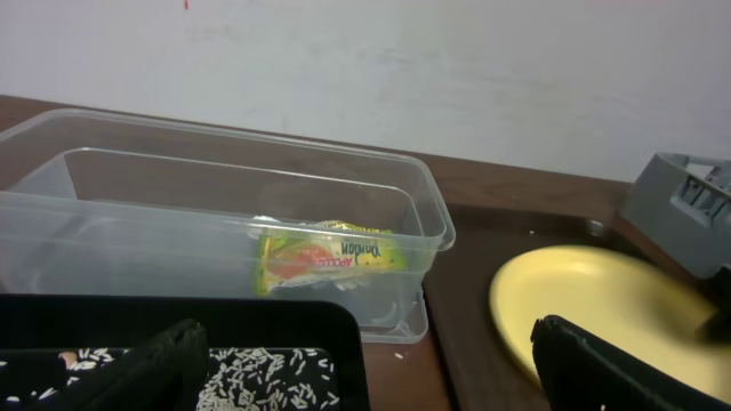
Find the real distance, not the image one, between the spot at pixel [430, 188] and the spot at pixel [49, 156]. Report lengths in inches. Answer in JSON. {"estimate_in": 11.9}
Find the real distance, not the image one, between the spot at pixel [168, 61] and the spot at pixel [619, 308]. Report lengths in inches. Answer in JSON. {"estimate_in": 24.9}
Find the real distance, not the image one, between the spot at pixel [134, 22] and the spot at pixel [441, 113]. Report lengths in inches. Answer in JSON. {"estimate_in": 17.7}
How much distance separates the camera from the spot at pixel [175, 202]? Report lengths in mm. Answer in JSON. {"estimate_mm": 353}
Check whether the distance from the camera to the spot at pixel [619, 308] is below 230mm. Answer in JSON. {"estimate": false}
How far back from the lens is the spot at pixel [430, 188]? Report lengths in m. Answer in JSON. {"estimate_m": 0.299}
